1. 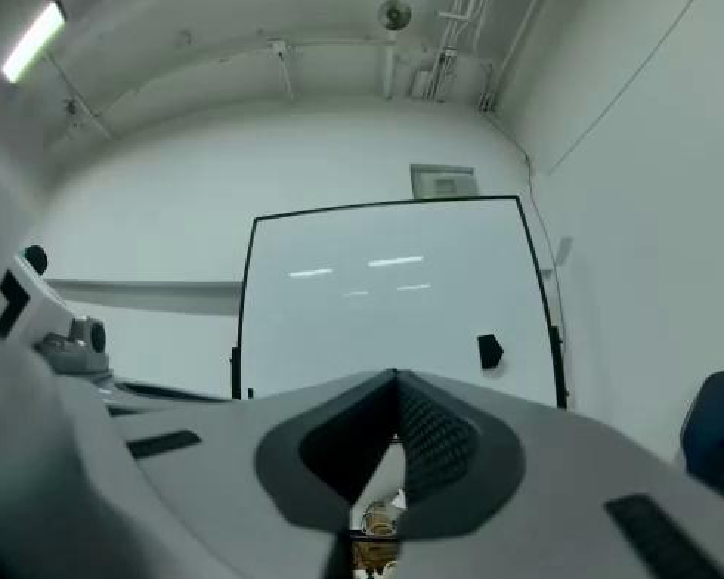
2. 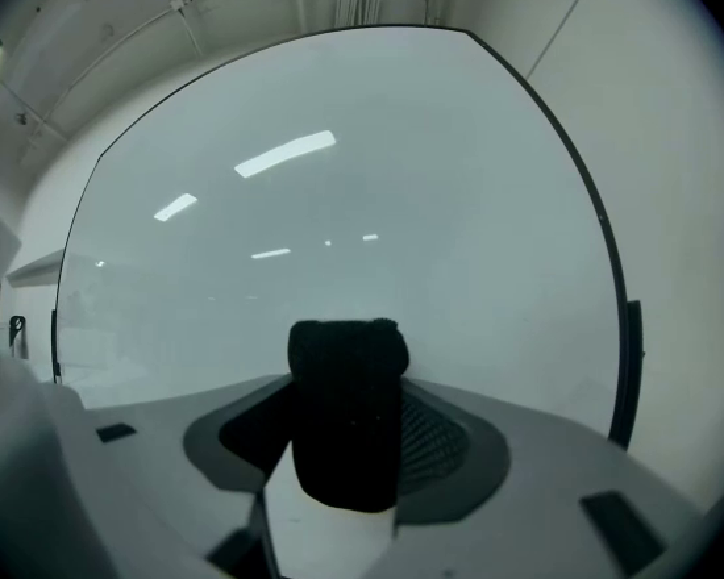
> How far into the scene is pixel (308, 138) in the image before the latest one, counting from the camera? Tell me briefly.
Roughly 1326 millimeters.
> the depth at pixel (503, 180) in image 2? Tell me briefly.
140 millimeters or so.
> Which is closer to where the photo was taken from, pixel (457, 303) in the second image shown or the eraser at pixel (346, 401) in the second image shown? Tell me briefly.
The eraser at pixel (346, 401) in the second image shown.
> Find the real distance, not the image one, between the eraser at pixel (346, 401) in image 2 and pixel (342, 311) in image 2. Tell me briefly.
It's about 58 millimeters.
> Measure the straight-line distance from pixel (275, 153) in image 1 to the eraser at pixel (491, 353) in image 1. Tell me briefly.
Straight line: 1623 millimeters.
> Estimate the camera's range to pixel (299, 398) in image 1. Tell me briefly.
Approximately 89 millimeters.
